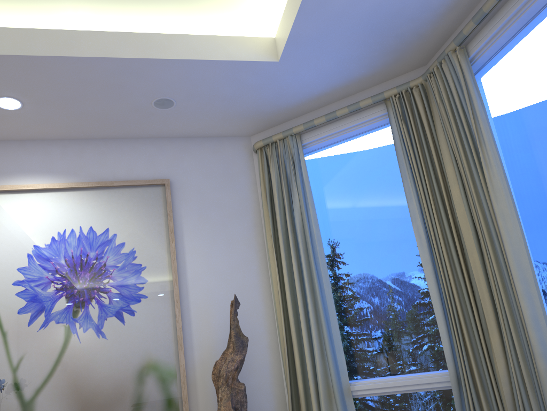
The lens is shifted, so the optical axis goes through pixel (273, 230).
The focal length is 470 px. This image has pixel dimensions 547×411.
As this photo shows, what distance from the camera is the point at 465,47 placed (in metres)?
2.36

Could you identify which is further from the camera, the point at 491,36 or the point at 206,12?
the point at 206,12

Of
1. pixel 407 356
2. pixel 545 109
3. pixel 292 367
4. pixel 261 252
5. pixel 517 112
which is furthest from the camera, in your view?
pixel 261 252

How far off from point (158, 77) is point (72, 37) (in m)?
0.44

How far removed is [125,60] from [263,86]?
2.54ft

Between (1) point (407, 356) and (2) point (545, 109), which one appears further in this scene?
(1) point (407, 356)

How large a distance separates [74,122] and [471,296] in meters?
2.42

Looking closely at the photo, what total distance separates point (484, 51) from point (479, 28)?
0.11 meters

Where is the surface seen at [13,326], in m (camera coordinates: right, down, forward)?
(-1.43, 0.52, 2.60)

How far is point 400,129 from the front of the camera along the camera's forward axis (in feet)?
8.85

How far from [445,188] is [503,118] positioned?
0.45 meters

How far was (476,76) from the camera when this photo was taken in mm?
2445

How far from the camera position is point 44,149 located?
2933 mm

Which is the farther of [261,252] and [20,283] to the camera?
[261,252]

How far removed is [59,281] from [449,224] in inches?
86.5

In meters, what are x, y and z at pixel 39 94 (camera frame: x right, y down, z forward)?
(-1.23, -0.72, 2.50)

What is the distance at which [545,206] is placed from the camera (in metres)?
2.07

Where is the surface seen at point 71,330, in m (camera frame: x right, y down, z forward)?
(-1.14, 0.56, 2.66)

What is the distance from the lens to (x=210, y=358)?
110 inches

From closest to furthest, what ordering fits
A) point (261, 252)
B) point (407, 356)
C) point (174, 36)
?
point (174, 36) → point (407, 356) → point (261, 252)

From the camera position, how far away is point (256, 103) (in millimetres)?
2878

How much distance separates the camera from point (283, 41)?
2.40 metres

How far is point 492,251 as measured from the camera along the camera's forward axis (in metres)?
2.24
